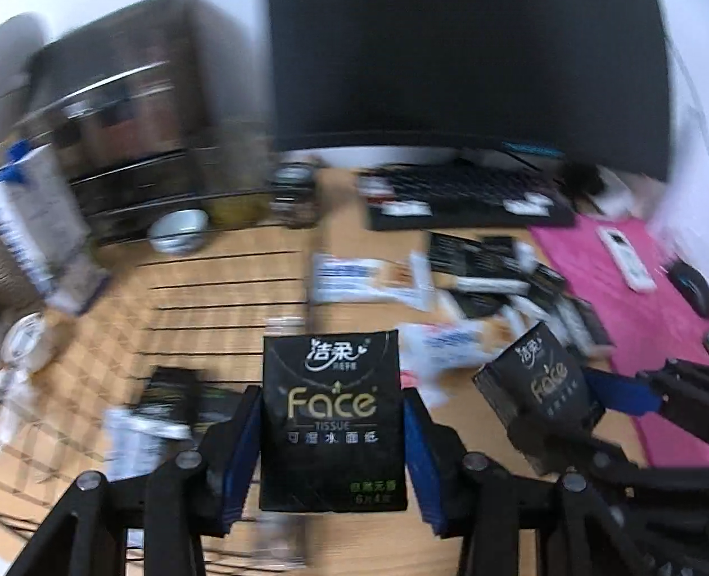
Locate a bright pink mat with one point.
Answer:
[670,327]

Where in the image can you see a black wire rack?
(219, 281)

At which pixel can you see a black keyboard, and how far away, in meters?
[461,191], 0.432 meters

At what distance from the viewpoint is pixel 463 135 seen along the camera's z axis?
0.315m

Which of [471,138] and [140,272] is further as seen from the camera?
[140,272]

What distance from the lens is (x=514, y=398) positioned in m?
0.132

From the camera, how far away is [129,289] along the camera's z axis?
351mm

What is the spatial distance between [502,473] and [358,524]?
0.587 feet

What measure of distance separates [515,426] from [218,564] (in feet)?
0.700

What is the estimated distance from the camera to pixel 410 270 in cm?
32.9

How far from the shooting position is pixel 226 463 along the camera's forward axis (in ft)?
0.237

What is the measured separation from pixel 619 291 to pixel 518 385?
0.344 metres

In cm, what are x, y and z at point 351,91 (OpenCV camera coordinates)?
(0.0, -18.5, 28.8)

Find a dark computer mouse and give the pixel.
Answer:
(692, 288)

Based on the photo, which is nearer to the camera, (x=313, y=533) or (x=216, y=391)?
(x=313, y=533)

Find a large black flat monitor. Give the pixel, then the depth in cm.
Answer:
(467, 39), 25.8 cm

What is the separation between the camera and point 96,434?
0.743ft

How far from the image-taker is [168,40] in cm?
28.8

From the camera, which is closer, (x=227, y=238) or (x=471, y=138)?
(x=471, y=138)

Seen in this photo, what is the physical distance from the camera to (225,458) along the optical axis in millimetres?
74

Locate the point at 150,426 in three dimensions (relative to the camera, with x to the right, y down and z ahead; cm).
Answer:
(-14.8, 10.1, 20.7)

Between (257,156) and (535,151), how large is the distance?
0.321 meters

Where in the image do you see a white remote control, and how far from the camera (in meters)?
[624,254], 0.368 meters
